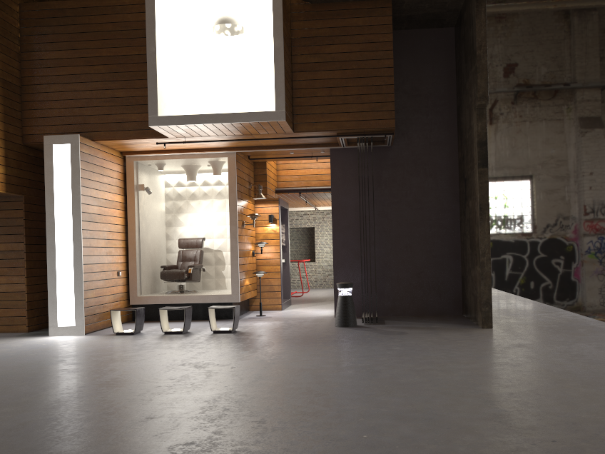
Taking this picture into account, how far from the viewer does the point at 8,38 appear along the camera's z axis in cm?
1027

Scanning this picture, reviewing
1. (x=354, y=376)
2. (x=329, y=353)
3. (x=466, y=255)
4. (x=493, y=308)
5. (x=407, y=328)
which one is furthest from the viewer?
(x=493, y=308)

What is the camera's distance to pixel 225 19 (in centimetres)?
972

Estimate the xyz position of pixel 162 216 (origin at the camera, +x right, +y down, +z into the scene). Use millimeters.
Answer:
(-2855, -206, 13033)

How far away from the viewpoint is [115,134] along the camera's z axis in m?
10.3

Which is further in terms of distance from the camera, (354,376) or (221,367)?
(221,367)

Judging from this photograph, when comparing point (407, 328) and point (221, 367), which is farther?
point (407, 328)

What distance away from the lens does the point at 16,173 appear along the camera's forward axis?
10279 millimetres

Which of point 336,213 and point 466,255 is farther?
point 336,213

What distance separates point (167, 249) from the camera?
43.3ft

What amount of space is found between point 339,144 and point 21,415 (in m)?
7.22

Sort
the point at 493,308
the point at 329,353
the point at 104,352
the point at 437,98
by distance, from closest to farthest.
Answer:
the point at 329,353
the point at 104,352
the point at 437,98
the point at 493,308

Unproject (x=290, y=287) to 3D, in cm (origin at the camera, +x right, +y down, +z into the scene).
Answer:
(-28, 136, 1423)

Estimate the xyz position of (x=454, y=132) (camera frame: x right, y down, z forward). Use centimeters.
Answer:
(269, -167, 1113)

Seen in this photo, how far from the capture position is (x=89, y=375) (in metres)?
6.38

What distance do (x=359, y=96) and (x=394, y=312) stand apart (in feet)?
12.5

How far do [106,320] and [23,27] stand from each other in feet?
16.3

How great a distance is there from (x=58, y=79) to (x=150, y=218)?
3046 millimetres

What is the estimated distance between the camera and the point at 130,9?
10.4m

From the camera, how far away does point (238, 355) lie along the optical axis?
7336 mm

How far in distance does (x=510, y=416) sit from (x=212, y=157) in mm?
8215

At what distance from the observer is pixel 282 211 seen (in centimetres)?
1432

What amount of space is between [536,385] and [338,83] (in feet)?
20.2
